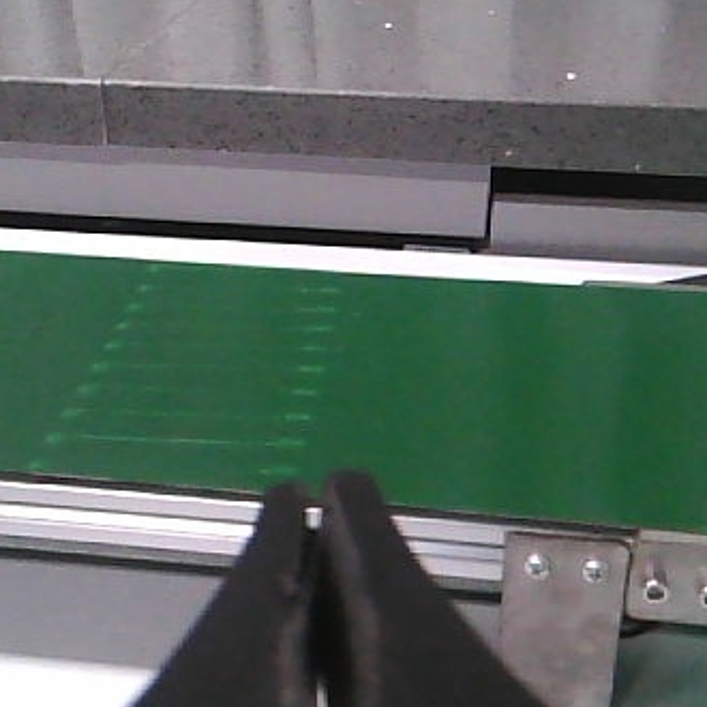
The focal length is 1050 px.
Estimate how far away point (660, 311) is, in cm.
41.1
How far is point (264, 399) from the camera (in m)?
0.355
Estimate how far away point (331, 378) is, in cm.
36.8
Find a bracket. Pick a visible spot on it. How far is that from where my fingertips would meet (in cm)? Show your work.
Where the fingertips would meet: pixel (337, 560), depth ≈ 11.7 cm
Bracket: pixel (562, 579), depth ≈ 29.9 cm
Forward = object depth - fingertip depth = 29.9 - 11.7 = 18.2 cm
Right of the fingertips ≈ 6.8 cm
Down from the fingertips ≈ 5.5 cm
Total distance = √(forward² + right² + down²) = √(18.2² + 6.8² + 5.5²) = 20.2 cm
